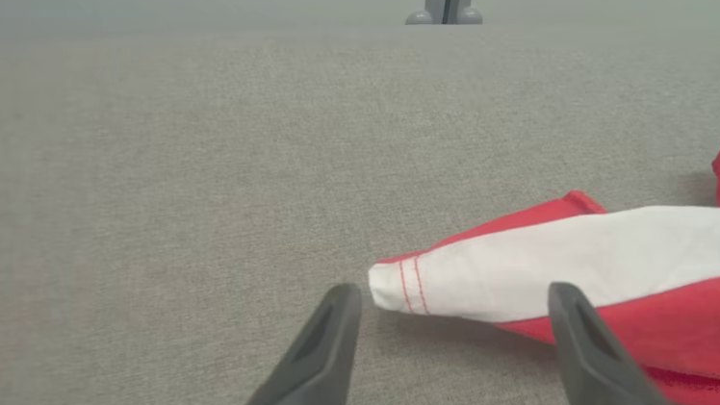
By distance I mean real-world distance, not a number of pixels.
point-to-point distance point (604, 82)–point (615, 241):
226 mm.
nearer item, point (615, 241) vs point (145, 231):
Point (615, 241).
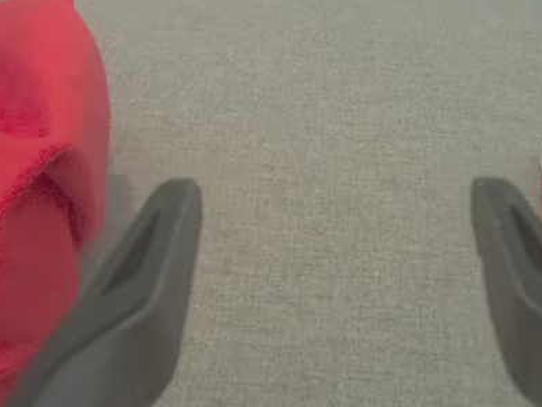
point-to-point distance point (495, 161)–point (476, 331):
84 mm.
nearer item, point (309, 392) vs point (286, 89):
Point (309, 392).
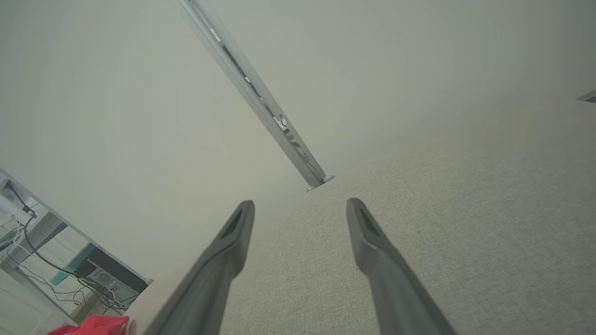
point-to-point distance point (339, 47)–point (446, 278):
602 mm.
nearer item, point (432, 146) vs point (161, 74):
Point (432, 146).
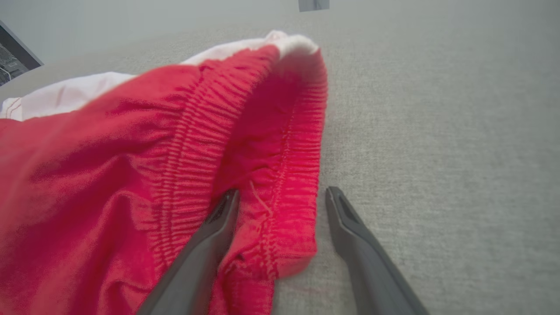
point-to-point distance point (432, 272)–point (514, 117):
90 mm.
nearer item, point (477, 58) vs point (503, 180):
Point (503, 180).
